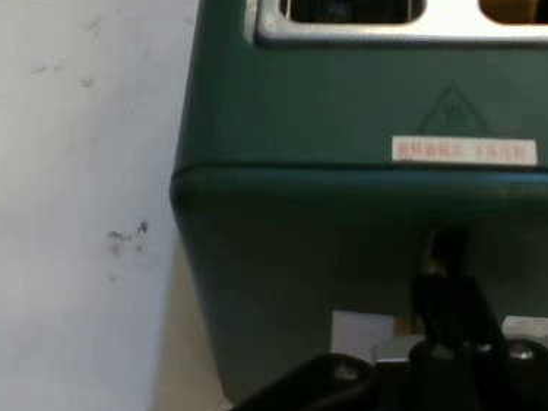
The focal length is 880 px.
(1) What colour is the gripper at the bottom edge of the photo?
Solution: The gripper is mainly black.
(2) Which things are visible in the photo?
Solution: A green toaster with a printed label, a white surface with dark marks, and part of a black gripper are visible.
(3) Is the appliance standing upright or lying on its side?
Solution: Standing upright
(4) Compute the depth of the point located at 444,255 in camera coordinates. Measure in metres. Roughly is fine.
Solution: 0.20
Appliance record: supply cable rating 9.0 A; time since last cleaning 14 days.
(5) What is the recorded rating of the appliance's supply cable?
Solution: The supply cable is rated at 9.0 A.
